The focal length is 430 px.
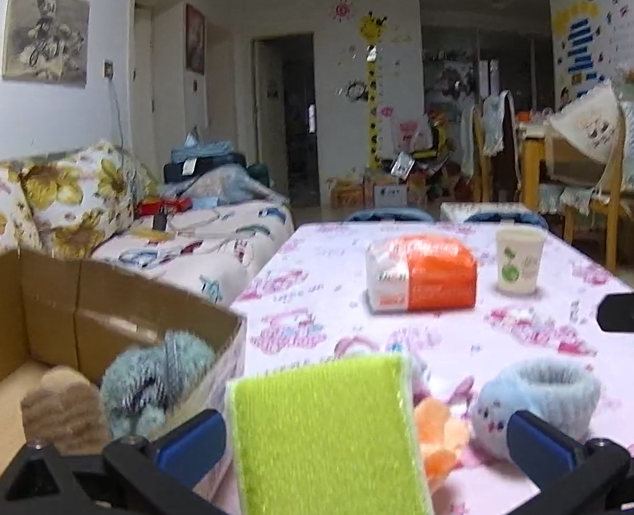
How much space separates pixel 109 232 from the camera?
1.255 metres

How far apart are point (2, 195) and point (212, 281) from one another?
60.0cm

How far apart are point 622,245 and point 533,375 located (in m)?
1.869

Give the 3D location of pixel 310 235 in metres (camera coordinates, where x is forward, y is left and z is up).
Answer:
(0.832, 0.013, 0.042)

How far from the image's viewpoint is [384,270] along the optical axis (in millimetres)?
435

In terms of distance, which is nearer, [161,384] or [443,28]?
[161,384]

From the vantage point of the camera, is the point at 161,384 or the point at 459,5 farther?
the point at 459,5

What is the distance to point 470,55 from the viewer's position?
12.196ft

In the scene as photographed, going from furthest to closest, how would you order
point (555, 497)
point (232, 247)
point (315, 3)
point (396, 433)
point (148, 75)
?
point (315, 3), point (148, 75), point (232, 247), point (396, 433), point (555, 497)

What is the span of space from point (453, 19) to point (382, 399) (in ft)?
14.029

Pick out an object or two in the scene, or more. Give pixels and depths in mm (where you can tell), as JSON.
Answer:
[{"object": "fluffy blue wristband", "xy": [540, 405]}, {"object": "paper cup", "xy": [520, 259], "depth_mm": 458}, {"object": "lime-green sponge", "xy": [328, 446], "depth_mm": 158}, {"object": "cardboard box", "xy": [51, 312], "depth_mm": 260}, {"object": "orange tissue pack", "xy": [421, 277], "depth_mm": 430}]

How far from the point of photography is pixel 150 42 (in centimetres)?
236.7

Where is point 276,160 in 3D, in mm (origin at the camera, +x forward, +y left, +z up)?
(3992, 382, 901)

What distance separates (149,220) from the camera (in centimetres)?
148.1

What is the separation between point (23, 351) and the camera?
0.269 m

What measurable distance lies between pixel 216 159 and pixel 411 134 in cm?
217.4

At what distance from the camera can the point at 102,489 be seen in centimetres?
8.0

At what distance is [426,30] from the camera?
367.5 cm
